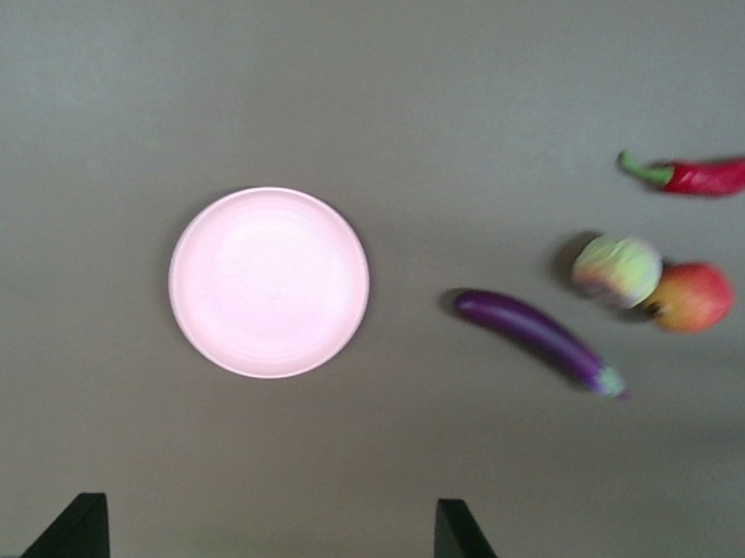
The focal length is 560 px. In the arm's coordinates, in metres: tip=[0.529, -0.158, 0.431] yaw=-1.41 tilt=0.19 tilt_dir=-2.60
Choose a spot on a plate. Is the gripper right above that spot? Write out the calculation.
Plate: at (270, 280)
Spot straight below the gripper: (266, 272)
Error right in the image ~ 0.004 m
Error up in the image ~ -0.009 m
Image right, in the arm's axes = (cos(yaw), sin(yaw)) = (cos(-1.41), sin(-1.41)) = (0.160, -0.987)
Image up, in the arm's axes = (-sin(yaw), cos(yaw)) = (0.987, 0.160)
Move = error right * image right + error up * image up = 0.004 * (0.160, -0.987) + (-0.009) * (0.987, 0.160) = (-0.008, -0.005) m
Goal = tip + move = (0.529, -0.158) + (-0.008, -0.005) = (0.521, -0.163) m
Distance to move = sqrt((-0.008)**2 + (-0.005)**2) = 0.009 m
Lined up (within 0.02 m)? 0.009 < 0.02, so yes
